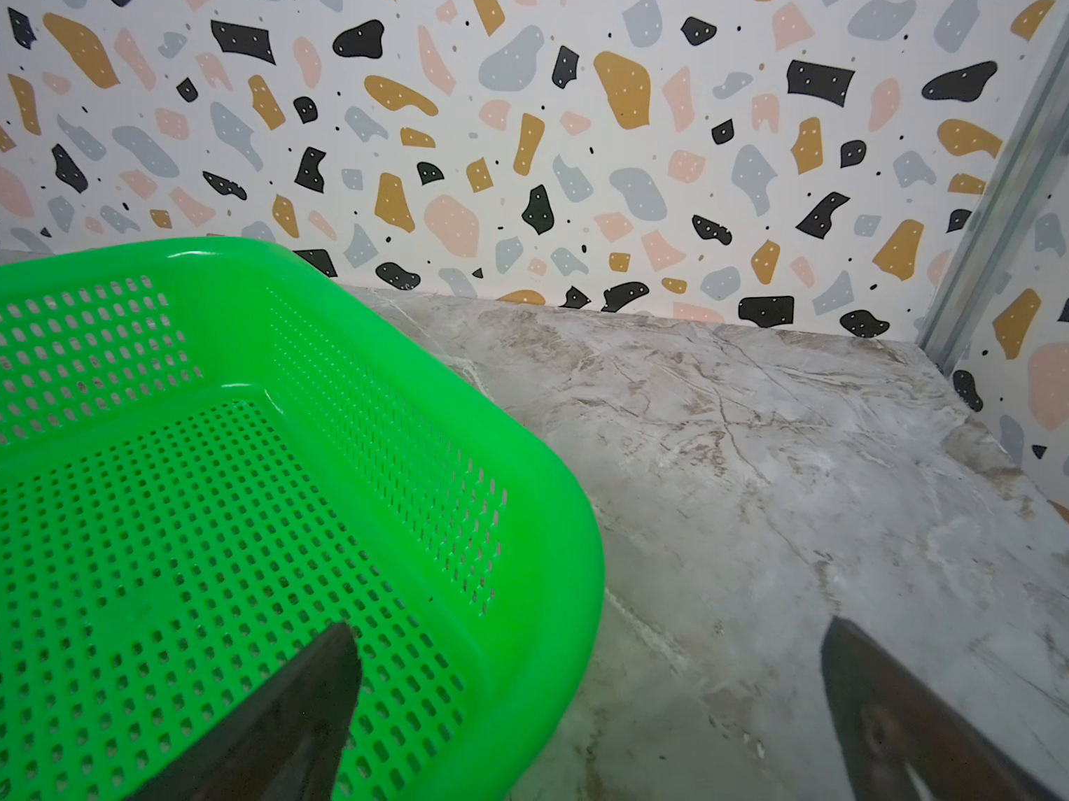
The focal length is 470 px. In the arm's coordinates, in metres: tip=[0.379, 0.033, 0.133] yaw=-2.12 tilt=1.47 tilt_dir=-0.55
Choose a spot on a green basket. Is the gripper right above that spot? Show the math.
Green basket: pixel (216, 473)
Where the gripper would land: below the picture
Error right in the picture ~ -0.213 m
Error up in the picture ~ 0.145 m
Picture right, in the arm's axes = (cos(yaw), sin(yaw)) = (cos(-2.12), sin(-2.12)) = (-0.522, -0.853)
Picture up, in the arm's axes = (-sin(yaw), cos(yaw)) = (0.853, -0.522)
Move = error right * picture right + error up * picture up = -0.213 * (-0.522, -0.853) + 0.145 * (0.853, -0.522) = (0.235, 0.106) m
Goal = tip + move = (0.379, 0.033) + (0.235, 0.106) = (0.614, 0.139) m
Length of the move = sqrt(0.235**2 + 0.106**2) = 0.258 m
Lined up (within 0.02 m)? 0.258 >= 0.02, so no
